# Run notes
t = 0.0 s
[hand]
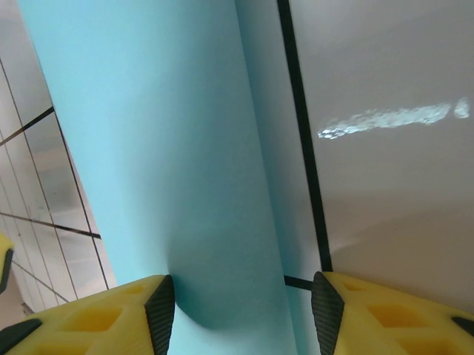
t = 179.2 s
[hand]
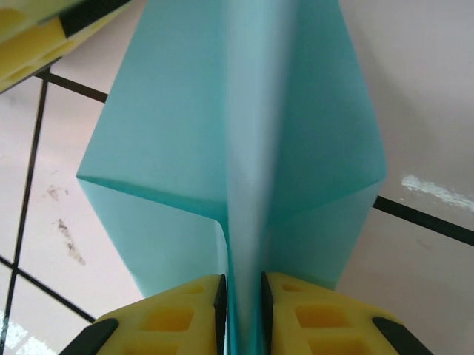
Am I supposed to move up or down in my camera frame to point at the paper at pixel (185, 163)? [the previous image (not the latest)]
Up
